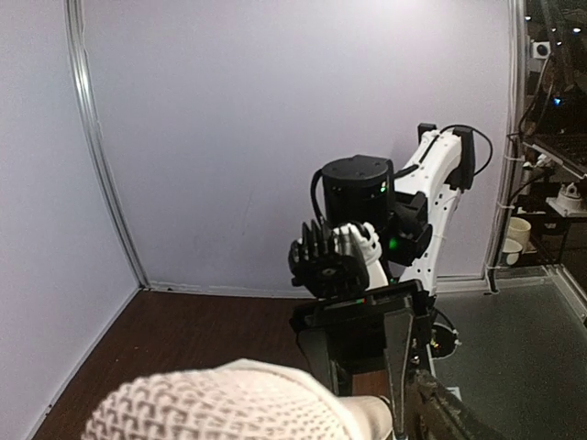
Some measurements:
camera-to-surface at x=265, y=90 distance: 603 mm
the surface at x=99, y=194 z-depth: 738 mm
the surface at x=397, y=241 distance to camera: 298 mm
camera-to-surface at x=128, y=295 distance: 826 mm
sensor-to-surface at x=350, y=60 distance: 551 mm
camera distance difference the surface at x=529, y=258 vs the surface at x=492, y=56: 269 mm
